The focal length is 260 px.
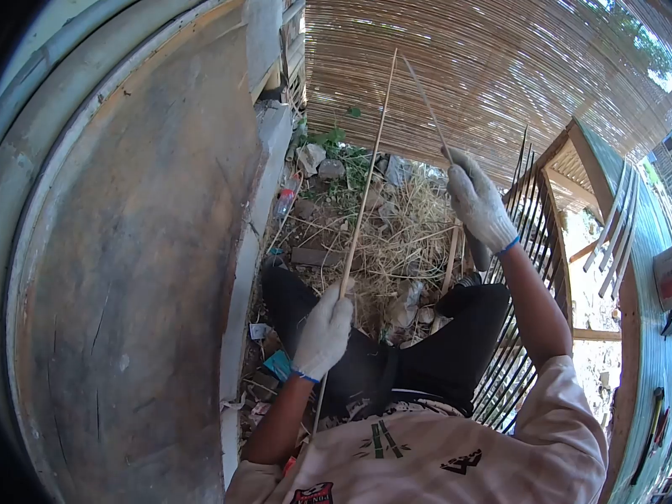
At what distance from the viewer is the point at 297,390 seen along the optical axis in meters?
0.328

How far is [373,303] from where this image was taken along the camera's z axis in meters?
1.001

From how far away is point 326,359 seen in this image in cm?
33.5

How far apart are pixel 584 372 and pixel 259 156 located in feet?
7.069

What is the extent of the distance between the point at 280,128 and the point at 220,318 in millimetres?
776

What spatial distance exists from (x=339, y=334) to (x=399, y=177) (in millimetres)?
1076

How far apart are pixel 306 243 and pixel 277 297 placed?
24.8 centimetres

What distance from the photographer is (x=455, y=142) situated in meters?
1.054

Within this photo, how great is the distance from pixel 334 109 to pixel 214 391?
1.189 meters

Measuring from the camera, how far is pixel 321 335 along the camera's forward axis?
344 millimetres

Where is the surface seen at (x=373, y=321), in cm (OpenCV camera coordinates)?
(14.7, 27.7, 99.0)

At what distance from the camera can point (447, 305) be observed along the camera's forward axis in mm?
952

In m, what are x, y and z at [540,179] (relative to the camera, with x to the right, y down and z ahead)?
(0.703, -0.252, 0.664)

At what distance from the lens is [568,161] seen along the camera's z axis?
0.607 m

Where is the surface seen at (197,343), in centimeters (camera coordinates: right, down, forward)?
(-32.1, 20.9, 50.5)

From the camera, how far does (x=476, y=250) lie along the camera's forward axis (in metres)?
0.413

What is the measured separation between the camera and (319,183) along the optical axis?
116.6 centimetres
